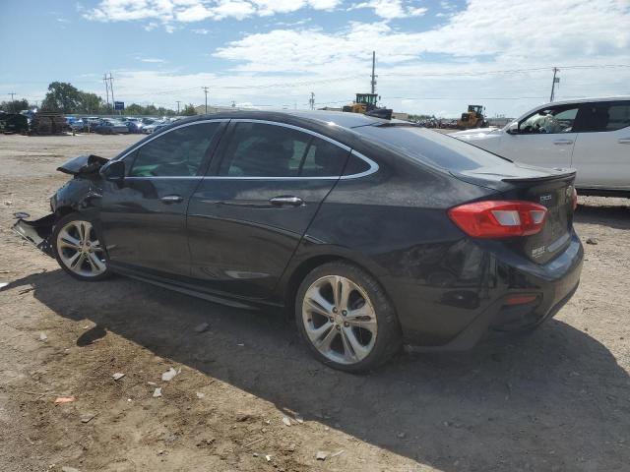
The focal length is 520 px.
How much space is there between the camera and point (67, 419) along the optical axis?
278 centimetres

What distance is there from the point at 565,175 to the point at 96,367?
3218mm

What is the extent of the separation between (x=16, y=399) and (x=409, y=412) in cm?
222

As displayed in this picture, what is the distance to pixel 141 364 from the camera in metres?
3.38

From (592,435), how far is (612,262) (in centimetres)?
363

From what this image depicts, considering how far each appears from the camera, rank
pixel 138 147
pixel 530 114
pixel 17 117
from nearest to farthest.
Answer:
pixel 138 147
pixel 530 114
pixel 17 117

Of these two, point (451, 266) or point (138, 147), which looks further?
point (138, 147)

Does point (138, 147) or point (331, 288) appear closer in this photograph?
point (331, 288)

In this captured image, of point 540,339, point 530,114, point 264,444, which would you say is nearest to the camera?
point 264,444

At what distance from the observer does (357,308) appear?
313 cm

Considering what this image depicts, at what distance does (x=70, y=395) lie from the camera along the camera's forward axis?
300 cm

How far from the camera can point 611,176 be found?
26.5 ft

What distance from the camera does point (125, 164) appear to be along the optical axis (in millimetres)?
4379

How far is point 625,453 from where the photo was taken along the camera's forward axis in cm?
249

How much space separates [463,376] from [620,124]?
21.8ft

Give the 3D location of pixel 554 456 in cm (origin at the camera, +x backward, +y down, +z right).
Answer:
(-247, 105, 114)

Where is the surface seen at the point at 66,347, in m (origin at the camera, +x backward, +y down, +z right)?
(-3.58, 0.77, -1.72)

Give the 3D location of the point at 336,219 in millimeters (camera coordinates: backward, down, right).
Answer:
(-3051, -96, 125)

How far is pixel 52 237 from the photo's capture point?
4980 mm

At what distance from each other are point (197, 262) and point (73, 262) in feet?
6.03

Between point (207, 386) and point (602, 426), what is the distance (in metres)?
2.19

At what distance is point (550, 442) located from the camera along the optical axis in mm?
2574

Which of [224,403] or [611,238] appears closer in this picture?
[224,403]
